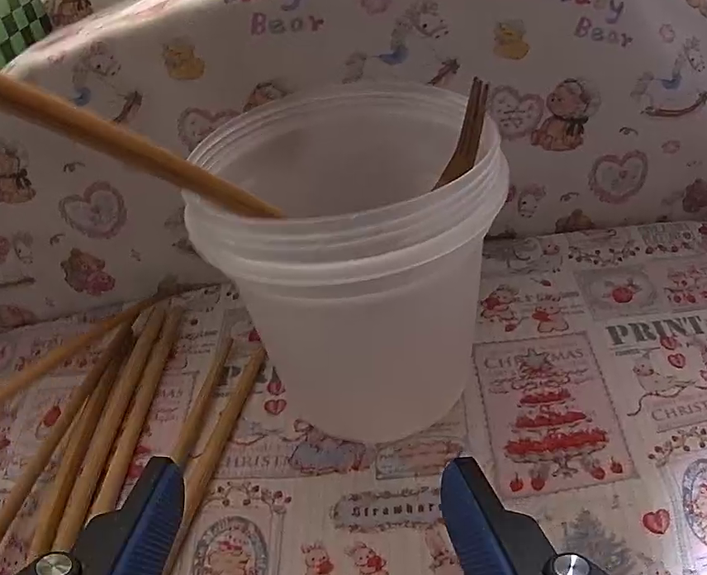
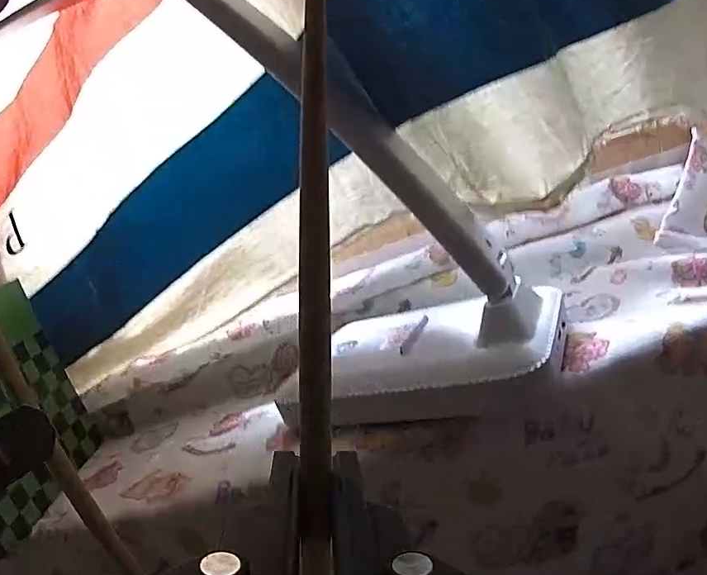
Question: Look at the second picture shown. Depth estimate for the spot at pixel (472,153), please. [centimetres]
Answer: 17.4 cm

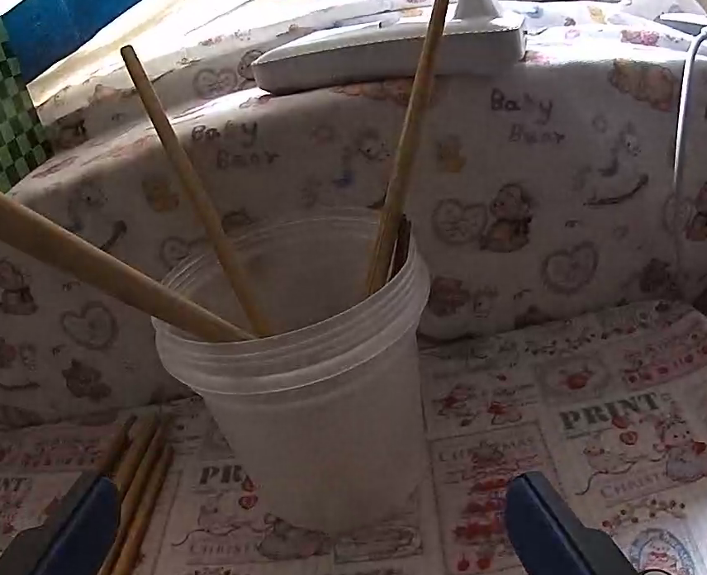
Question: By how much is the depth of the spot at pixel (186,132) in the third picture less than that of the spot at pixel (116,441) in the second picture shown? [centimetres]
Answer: 9.4 cm

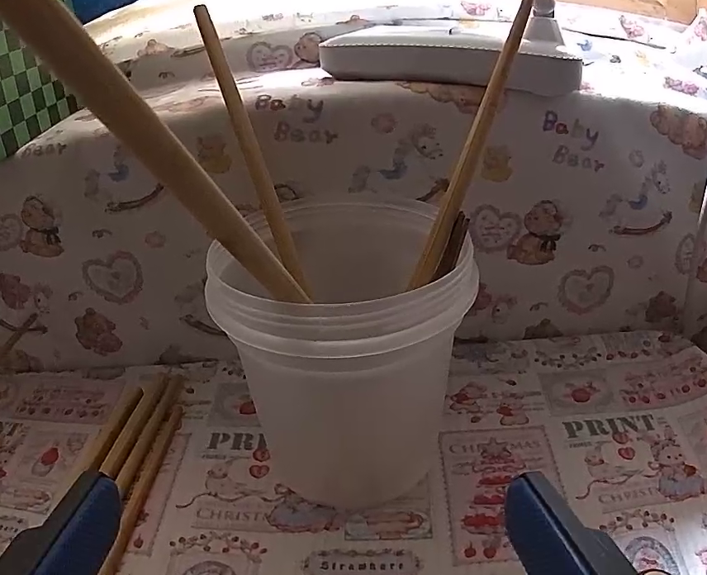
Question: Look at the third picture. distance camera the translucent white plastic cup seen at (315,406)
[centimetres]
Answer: 14.9 cm

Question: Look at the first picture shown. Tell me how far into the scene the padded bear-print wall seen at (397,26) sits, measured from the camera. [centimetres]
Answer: 18.2 cm

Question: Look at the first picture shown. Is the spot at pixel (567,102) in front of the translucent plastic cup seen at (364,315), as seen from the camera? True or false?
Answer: False

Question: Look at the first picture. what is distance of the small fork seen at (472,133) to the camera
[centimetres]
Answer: 14.6 cm

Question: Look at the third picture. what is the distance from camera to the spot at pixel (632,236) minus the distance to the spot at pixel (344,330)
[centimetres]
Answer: 11.0 cm

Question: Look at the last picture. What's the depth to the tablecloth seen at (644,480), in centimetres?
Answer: 19.4 cm

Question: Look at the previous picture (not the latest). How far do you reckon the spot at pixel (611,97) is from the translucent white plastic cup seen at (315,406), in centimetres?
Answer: 19.8 cm

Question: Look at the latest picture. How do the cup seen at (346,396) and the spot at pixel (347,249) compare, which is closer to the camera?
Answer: The cup seen at (346,396)

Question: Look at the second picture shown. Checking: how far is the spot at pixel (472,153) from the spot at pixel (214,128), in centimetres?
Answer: 16.4 cm

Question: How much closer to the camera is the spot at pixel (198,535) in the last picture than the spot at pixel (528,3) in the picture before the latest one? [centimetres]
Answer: 10.7 cm

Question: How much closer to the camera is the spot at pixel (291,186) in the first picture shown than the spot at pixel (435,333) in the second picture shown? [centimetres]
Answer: 4.0 cm

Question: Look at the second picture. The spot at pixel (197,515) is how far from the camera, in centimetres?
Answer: 20.4 cm

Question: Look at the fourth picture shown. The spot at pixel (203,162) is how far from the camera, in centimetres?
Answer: 22.4 cm

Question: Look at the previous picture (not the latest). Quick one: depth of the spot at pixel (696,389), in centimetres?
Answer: 20.8 cm

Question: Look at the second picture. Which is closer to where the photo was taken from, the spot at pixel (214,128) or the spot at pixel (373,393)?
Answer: The spot at pixel (373,393)

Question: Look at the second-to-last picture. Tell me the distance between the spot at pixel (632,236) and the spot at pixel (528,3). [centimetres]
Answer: 17.2 cm

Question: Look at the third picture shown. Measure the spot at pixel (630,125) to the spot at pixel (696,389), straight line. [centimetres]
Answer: 13.4 cm

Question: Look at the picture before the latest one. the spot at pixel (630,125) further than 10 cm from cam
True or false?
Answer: True

